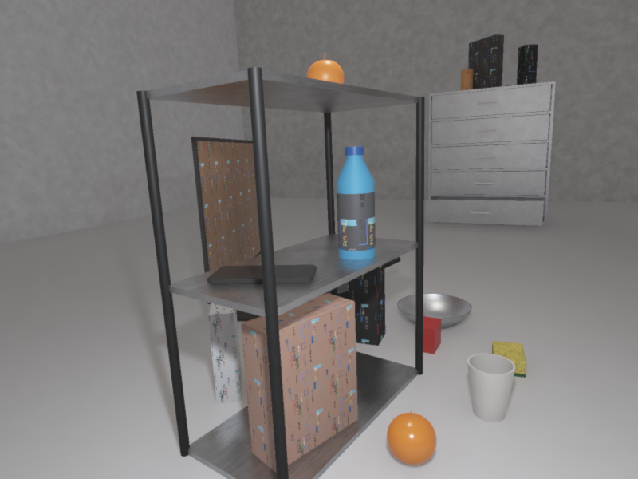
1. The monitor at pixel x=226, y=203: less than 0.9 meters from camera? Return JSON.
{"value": false}
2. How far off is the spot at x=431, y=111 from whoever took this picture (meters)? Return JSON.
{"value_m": 2.539}
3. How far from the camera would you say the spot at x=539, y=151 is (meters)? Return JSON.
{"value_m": 2.302}
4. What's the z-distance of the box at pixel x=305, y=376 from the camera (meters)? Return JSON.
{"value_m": 0.619}
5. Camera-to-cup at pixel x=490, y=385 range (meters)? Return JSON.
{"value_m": 0.687}
